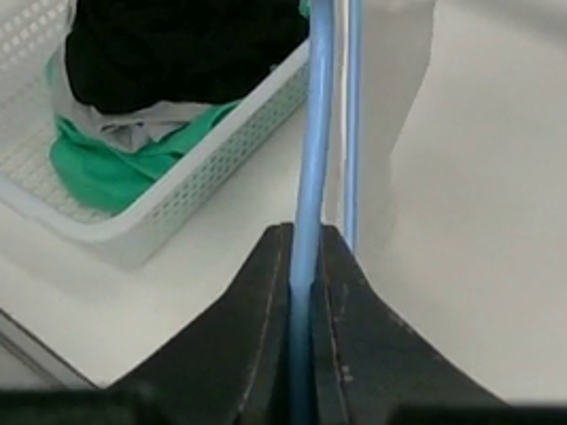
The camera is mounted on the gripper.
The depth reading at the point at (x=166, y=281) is 64.1 cm.
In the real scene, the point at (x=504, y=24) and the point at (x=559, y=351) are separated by 34.6 cm, point to point.
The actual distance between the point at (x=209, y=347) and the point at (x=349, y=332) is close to 1.6 cm.
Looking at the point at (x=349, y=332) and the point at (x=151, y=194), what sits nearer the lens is the point at (x=349, y=332).
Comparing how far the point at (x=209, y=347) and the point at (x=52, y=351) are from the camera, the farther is the point at (x=52, y=351).
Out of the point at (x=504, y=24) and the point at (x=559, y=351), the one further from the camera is the point at (x=504, y=24).
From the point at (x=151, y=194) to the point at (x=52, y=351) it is 14.9 cm.
